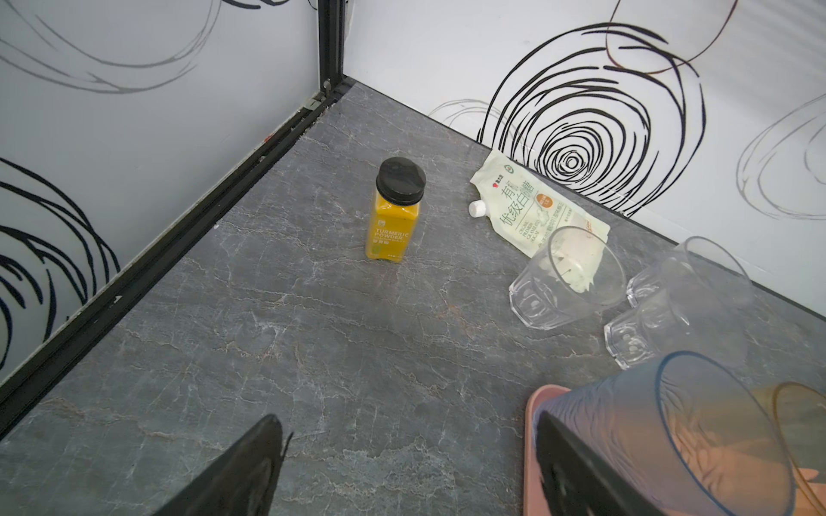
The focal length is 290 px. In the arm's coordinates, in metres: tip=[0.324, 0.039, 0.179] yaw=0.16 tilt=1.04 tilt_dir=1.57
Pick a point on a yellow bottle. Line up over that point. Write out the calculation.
Yellow bottle: at (400, 179)
Where the gripper would land: (353, 444)
Error right in the picture ~ 0.012 m
Error up in the picture ~ 0.178 m
Picture right, in the arm's axes = (cos(yaw), sin(yaw)) = (cos(0.16), sin(0.16)) = (0.987, 0.159)
Picture up, in the arm's axes = (-sin(yaw), cos(yaw)) = (-0.159, 0.987)
Move = error right * picture right + error up * picture up = 0.012 * (0.987, 0.159) + 0.178 * (-0.159, 0.987) = (-0.016, 0.178) m
Goal = tip + move = (0.324, 0.039) + (-0.016, 0.178) = (0.308, 0.217) m
Length of the move = sqrt((-0.016)**2 + 0.178**2) = 0.179 m
Lined up already (within 0.02 m)? 0.179 >= 0.02, so no
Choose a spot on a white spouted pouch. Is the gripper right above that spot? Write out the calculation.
White spouted pouch: at (526, 210)
Where the gripper would land: (353, 444)
Error right in the picture ~ 0.216 m
Error up in the picture ~ 0.266 m
Picture right, in the arm's axes = (cos(yaw), sin(yaw)) = (cos(0.16), sin(0.16)) = (0.987, 0.159)
Picture up, in the arm's axes = (-sin(yaw), cos(yaw)) = (-0.159, 0.987)
Move = error right * picture right + error up * picture up = 0.216 * (0.987, 0.159) + 0.266 * (-0.159, 0.987) = (0.171, 0.297) m
Goal = tip + move = (0.324, 0.039) + (0.171, 0.297) = (0.495, 0.336) m
Length of the move = sqrt(0.171**2 + 0.297**2) = 0.343 m
Lined up (within 0.02 m)? 0.343 >= 0.02, so no
